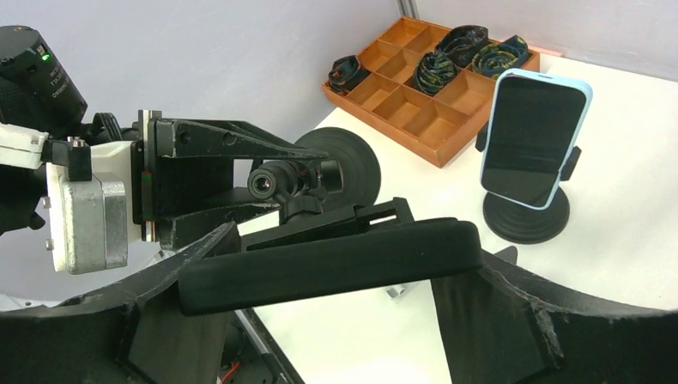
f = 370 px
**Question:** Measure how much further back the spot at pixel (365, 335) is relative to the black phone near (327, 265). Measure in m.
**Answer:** Roughly 0.439 meters.

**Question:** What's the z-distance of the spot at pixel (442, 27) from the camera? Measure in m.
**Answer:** Roughly 0.771 meters.

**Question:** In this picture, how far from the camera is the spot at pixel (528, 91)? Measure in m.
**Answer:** Roughly 0.317 meters.

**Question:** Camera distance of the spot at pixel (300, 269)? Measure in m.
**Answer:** Roughly 0.084 meters.

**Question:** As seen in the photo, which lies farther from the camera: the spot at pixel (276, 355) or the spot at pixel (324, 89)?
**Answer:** The spot at pixel (324, 89).

